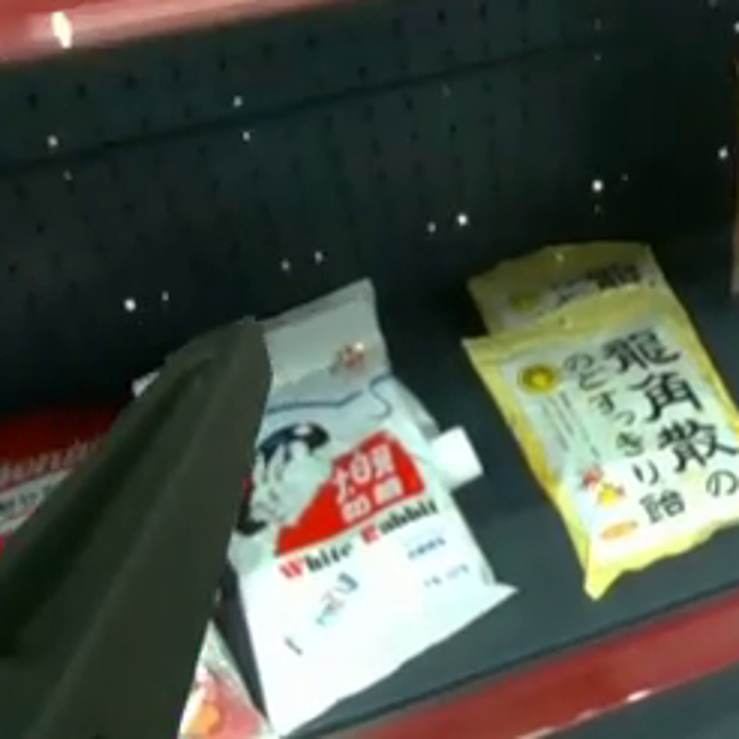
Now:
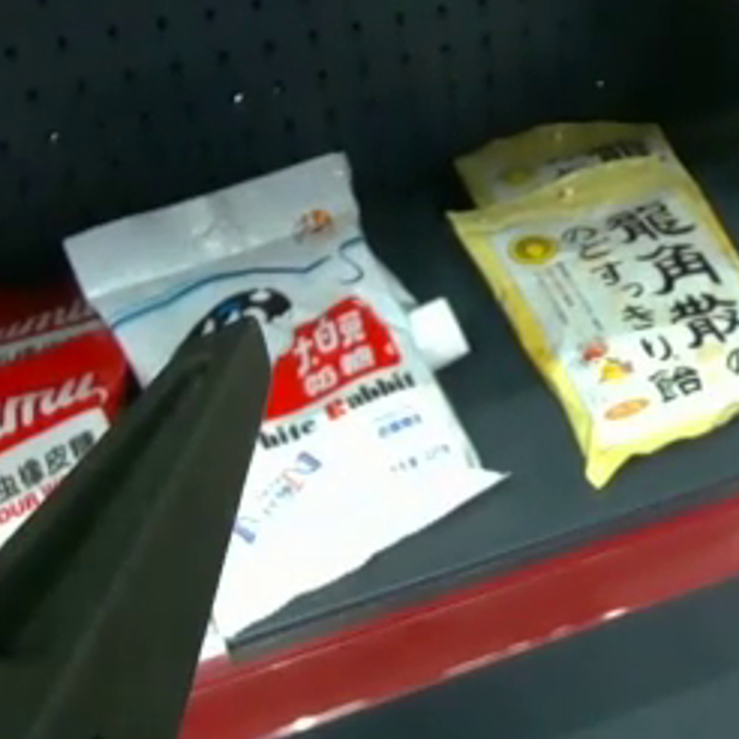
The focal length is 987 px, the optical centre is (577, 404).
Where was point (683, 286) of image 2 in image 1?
[669, 413]
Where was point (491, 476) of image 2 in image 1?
[504, 590]
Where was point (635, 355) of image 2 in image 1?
[627, 480]
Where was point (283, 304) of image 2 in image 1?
[322, 437]
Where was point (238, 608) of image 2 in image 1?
[290, 710]
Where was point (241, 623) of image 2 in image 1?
[294, 723]
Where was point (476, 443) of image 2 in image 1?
[490, 560]
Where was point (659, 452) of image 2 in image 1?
[648, 567]
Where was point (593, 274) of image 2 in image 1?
[590, 404]
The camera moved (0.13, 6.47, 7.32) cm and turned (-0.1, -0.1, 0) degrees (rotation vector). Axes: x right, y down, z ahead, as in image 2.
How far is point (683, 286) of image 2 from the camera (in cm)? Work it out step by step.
Match in image 1: (669, 413)
Lens distortion: small
Corrected for the turn = (669, 413) rotated by (0.1, 0.1, 0) degrees = (671, 411)
Parallax in y = 411 - 286 = 125 px
Pixels from centre = 411 - 404 = 7 px
Depth = (focal length * move down - pixels from centre * move ahead) / parallax = (987 * 6.47 - 7 * 7.32) / 125 = (6385.89 - 51.24) / 125 = 6334.65 / 125 = 50.7 cm
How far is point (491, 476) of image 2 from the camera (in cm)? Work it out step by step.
Match in image 1: (504, 590)
Lens distortion: small
Corrected for the turn = (504, 590) rotated by (0.1, 0.1, 0) degrees = (506, 588)
Parallax in y = 588 - 476 = 112 px
Pixels from centre = 588 - 404 = 184 px
Depth = (focal length * move down - pixels from centre * move ahead) / parallax = (987 * 6.47 - 184 * 7.32) / 112 = (6385.89 - 1346.88) / 112 = 5039.01 / 112 = 45.0 cm
